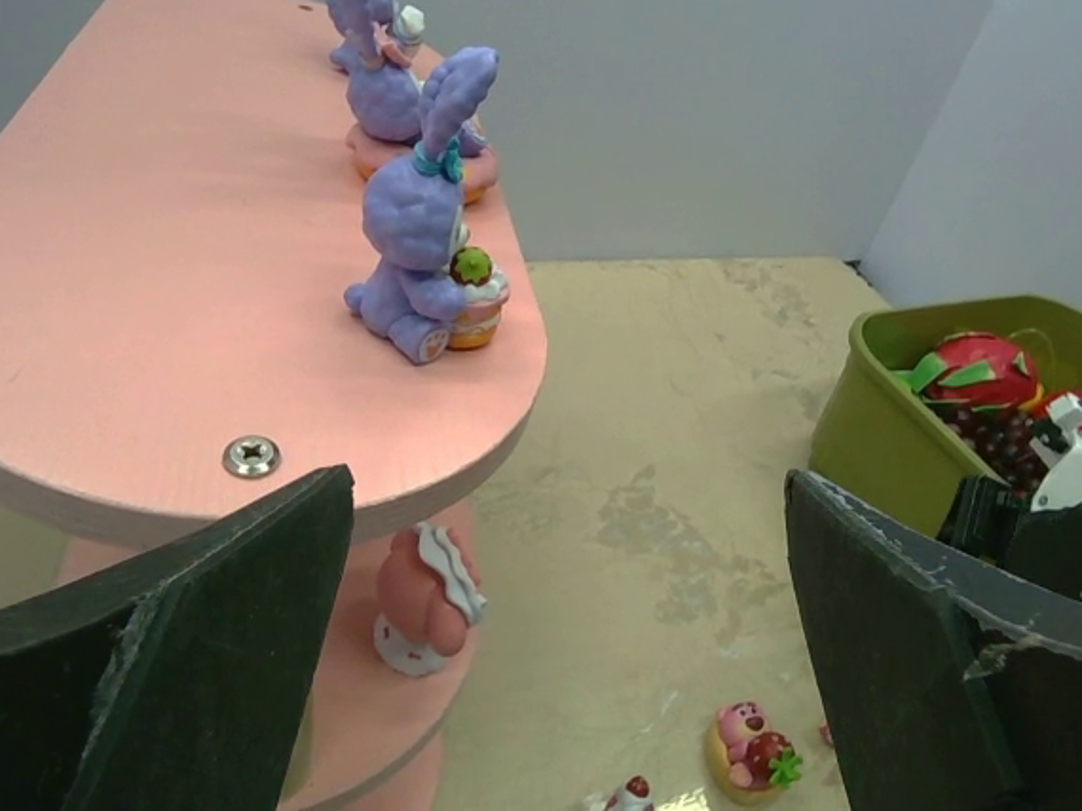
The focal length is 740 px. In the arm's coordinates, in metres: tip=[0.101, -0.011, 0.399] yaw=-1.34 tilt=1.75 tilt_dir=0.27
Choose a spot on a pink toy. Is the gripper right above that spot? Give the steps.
Pink toy: pixel (428, 584)
Where the gripper would land: (530, 605)
Offset right in the picture ≈ -0.028 m
Offset up in the picture ≈ 0.076 m
Picture right, in the arm's axes = (cos(yaw), sin(yaw)) = (cos(-1.34), sin(-1.34)) = (0.229, -0.973)
Picture up, in the arm's axes = (-sin(yaw), cos(yaw)) = (0.973, 0.229)
Move = offset right · picture right + offset up · picture up = -0.028 · (0.229, -0.973) + 0.076 · (0.973, 0.229) = (0.068, 0.045) m
Goal = tip + move = (0.101, -0.011) + (0.068, 0.045) = (0.169, 0.034) m
Distance to move = √(0.068² + 0.045²) = 0.082 m
Lined up (within 0.02 m)? 0.082 ≥ 0.02, so no
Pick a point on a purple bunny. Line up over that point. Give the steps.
Purple bunny: pixel (410, 302)
Where the gripper would land: (530, 605)
Offset right in the picture ≈ -0.045 m
Offset up in the picture ≈ 0.080 m
Picture right, in the arm's axes = (cos(yaw), sin(yaw)) = (cos(-1.34), sin(-1.34)) = (0.229, -0.973)
Picture up, in the arm's axes = (-sin(yaw), cos(yaw)) = (0.973, 0.229)
Move = offset right · picture right + offset up · picture up = -0.045 · (0.229, -0.973) + 0.080 · (0.973, 0.229) = (0.068, 0.062) m
Goal = tip + move = (0.101, -0.011) + (0.068, 0.062) = (0.169, 0.051) m
Distance to move = √(0.068² + 0.062²) = 0.092 m
Lined up already (within 0.02 m)? 0.092 ≥ 0.02, so no
